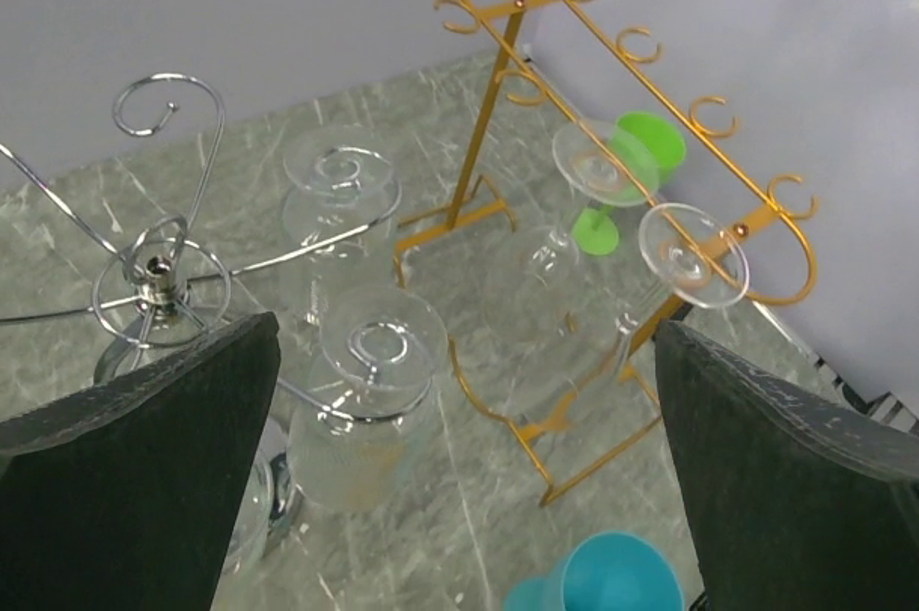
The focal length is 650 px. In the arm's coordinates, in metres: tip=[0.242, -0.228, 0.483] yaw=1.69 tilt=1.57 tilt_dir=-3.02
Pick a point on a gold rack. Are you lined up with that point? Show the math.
Gold rack: at (770, 212)
Going straight down, the gripper lands: below the image
Gap right in the image ~ 0.226 m
Gap up in the image ~ 0.205 m
Image right, in the arm's axes = (cos(yaw), sin(yaw)) = (cos(1.69), sin(1.69)) = (-0.119, 0.993)
Image up, in the arm's axes = (-sin(yaw), cos(yaw)) = (-0.993, -0.119)
Move = gap right * image right + gap up * image up = 0.226 * (-0.119, 0.993) + 0.205 * (-0.993, -0.119) = (-0.230, 0.200) m
Target = tip + move = (0.242, -0.228) + (-0.230, 0.200) = (0.012, -0.028) m
Length of the move = sqrt((-0.230)**2 + 0.200**2) = 0.305 m
Lined up (within 0.02 m)? 0.305 >= 0.02, so no
